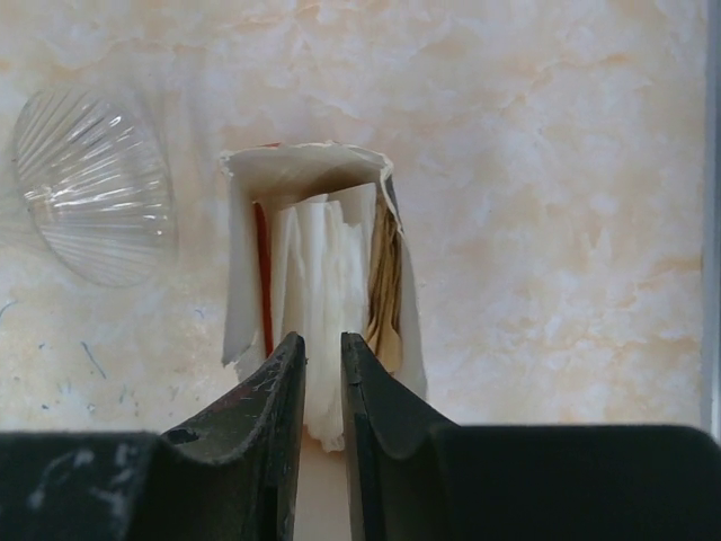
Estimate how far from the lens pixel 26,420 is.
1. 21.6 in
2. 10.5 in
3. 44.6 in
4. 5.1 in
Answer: 2
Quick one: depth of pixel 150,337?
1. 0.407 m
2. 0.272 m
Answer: 2
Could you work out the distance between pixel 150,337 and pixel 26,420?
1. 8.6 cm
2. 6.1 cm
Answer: 1
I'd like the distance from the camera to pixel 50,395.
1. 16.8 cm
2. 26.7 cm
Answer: 2
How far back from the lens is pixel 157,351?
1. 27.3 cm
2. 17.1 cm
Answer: 1
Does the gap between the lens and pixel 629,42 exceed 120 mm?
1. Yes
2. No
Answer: 1
